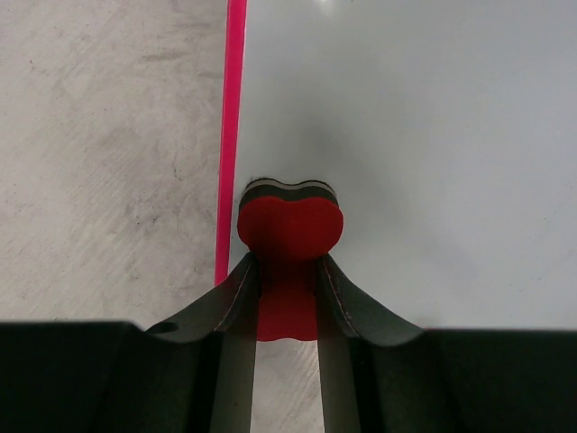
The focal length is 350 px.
How far apart, point to point, are the red eraser at x=290, y=226 and the surface at x=412, y=78?

Approximately 7 cm.

From this vantage point, how far off is the red eraser at x=290, y=226?

13 cm, roughly.

Between the surface at x=245, y=27 and the surface at x=202, y=186, how far is it?

Looks like 11 cm.

Check which of the surface at x=202, y=186 and the surface at x=245, y=27 is farther from the camera.

The surface at x=202, y=186, I'd say.

